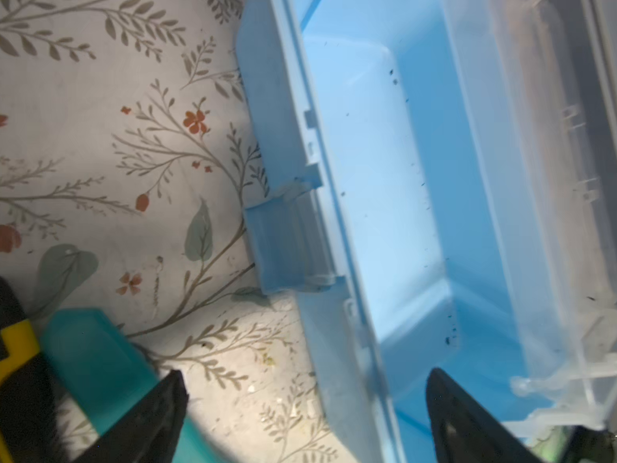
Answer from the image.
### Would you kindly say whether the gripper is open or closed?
Open

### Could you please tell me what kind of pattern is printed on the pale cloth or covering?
Leaves, sprigs and small flowers

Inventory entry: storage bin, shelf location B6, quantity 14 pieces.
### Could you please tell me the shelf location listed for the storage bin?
B6

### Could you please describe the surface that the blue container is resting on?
A pale, patterned covering

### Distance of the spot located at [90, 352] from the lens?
The camera is 11.2 cm from the spot located at [90, 352].

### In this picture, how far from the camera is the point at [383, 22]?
18.9 cm or so.

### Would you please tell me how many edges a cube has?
A cube has twelve edges.

